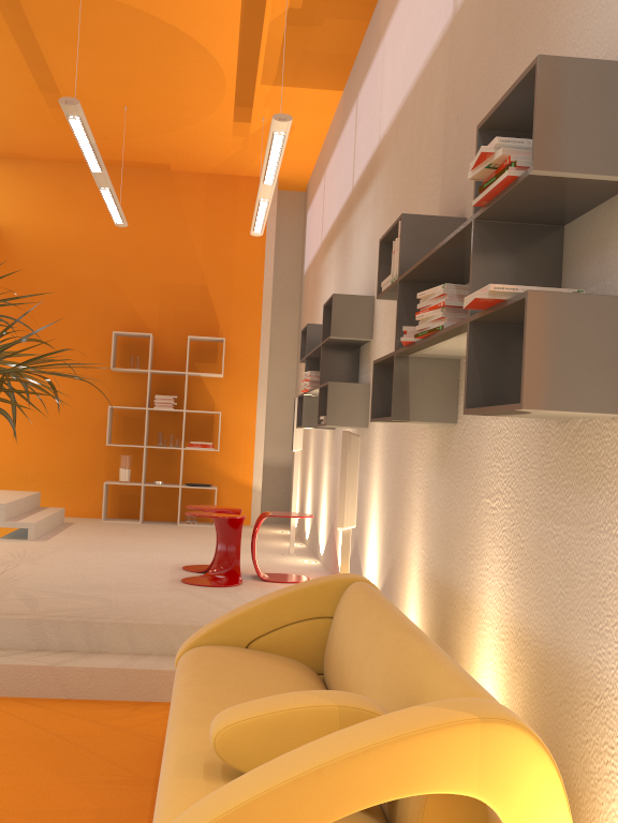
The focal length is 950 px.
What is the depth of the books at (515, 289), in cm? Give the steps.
Edges: (468, 296), (583, 290)
Actual size ≈ 28.5 cm
Apparent size = √((583 − 468)² + (296 − 290)²) = 115 px
Distance from the camera = focal length × actual size / apparent size = 950 × 28.5 / 115 = 235.4 cm
